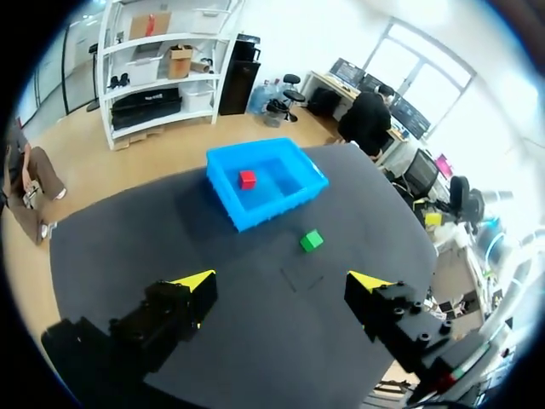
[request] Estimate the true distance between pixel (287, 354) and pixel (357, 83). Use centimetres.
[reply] Roughly 308.1cm in a straight line.
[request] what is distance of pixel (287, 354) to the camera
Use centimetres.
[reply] Roughly 22.8cm from the viewpoint.
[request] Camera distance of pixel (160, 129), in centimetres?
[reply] I'd say 129.8cm.
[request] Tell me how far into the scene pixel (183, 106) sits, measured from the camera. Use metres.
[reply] It's 1.352m away.
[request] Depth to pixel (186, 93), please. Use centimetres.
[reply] Its depth is about 122.3cm.
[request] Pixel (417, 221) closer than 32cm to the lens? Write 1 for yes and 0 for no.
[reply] 0
